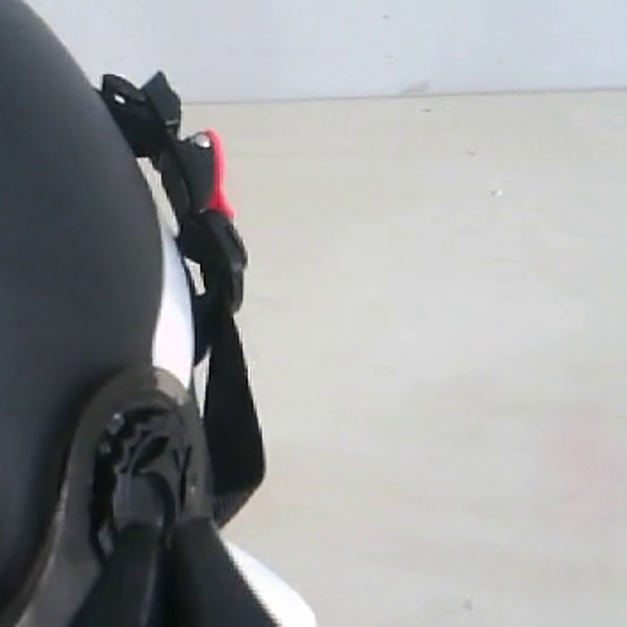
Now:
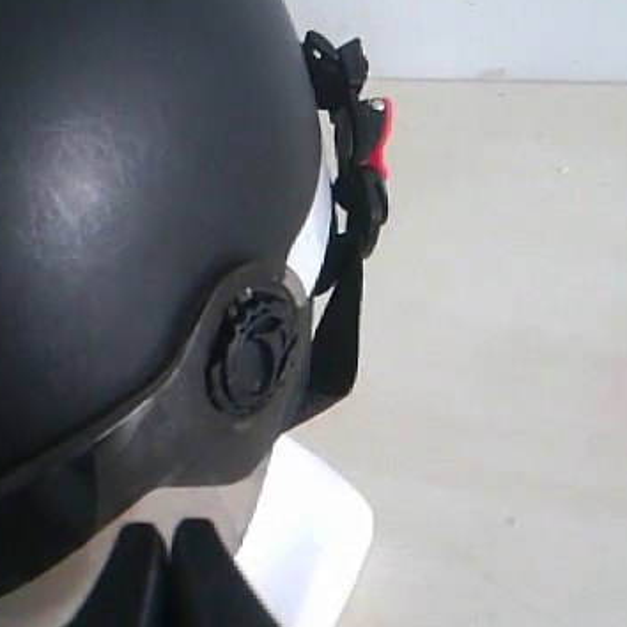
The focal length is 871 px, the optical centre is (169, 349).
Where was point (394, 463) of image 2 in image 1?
[336, 542]
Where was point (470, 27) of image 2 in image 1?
[388, 41]
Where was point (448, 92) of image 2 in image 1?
[371, 112]
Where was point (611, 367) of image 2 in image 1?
[563, 416]
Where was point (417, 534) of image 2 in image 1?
out of view
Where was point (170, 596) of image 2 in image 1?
on the gripper
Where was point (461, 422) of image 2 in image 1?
[406, 490]
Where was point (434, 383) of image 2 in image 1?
[375, 445]
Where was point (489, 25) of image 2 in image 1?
[408, 38]
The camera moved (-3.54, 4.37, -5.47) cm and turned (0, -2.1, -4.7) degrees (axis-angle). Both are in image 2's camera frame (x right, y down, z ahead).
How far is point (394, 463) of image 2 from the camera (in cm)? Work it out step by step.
Same point in image 1: (336, 542)
Lens distortion: small
With the camera's turn undone = (336, 542) rotated by (0, 2.1, 4.7) degrees = (353, 558)
Parallax in y = 558 - 463 = 95 px
Pixels from centre = 558 - 349 = 209 px
Depth = (focal length * move down - pixels from centre * move ahead) / parallax = (871 * 4.37 - 209 * (-5.47)) / 95 = (3806.27 - (-1143.23)) / 95 = 4949.5 / 95 = 52.1 cm
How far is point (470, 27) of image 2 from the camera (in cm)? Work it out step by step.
Same point in image 1: (388, 41)
Lens distortion: small
With the camera's turn undone = (388, 41) rotated by (0, 2.1, 4.7) degrees = (447, 58)
Parallax in y = 58 - 27 = 31 px
Pixels from centre = 58 - 349 = -291 px
Depth = (focal length * move down - pixels from centre * move ahead) / parallax = (871 * 4.37 - (-291) * (-5.47)) / 31 = (3806.27 - 1591.77) / 31 = 2214.5 / 31 = 71.4 cm
